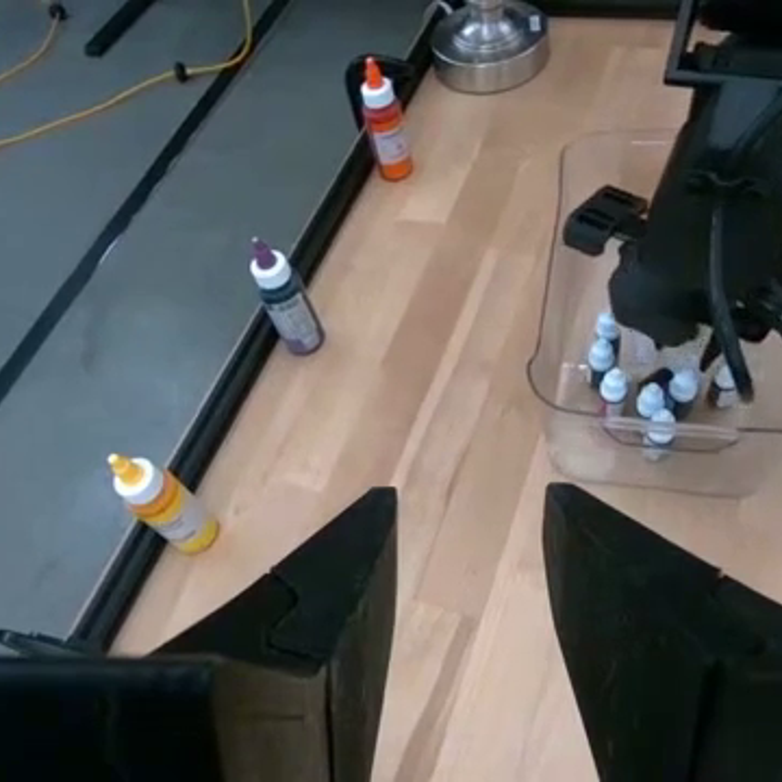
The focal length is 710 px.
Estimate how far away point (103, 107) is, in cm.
260.5
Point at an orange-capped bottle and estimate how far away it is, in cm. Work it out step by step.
Pixel: (385, 118)
Edge pixels: (369, 59), (399, 180)
Apparent size = sqrt((399 - 369)**2 + (180 - 59)**2) = 125 px
Actual size ~ 11.4 cm
Depth = focal length * actual size / apparent size = 710 * 11.4 / 125 = 64.8 cm
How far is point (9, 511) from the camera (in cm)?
163.9
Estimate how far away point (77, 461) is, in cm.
169.8
